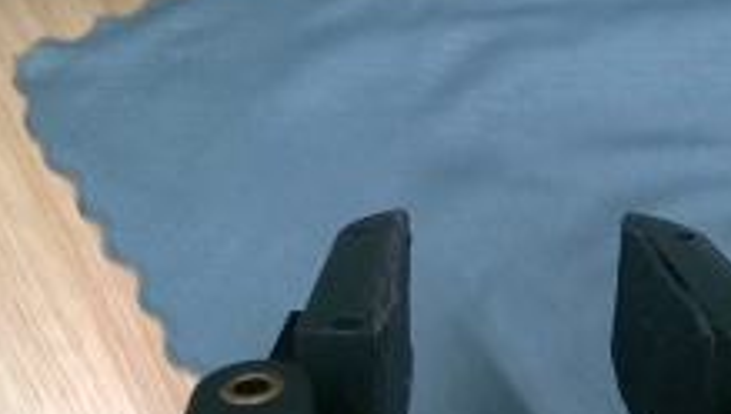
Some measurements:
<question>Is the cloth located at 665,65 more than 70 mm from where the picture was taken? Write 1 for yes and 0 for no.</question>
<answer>1</answer>
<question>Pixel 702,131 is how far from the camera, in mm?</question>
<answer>158 mm</answer>
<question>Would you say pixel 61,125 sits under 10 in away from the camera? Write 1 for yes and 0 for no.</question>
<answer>1</answer>
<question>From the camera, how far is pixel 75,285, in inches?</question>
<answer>6.0 in</answer>
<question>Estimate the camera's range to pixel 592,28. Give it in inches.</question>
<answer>7.0 in</answer>
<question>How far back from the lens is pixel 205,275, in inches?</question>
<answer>5.9 in</answer>
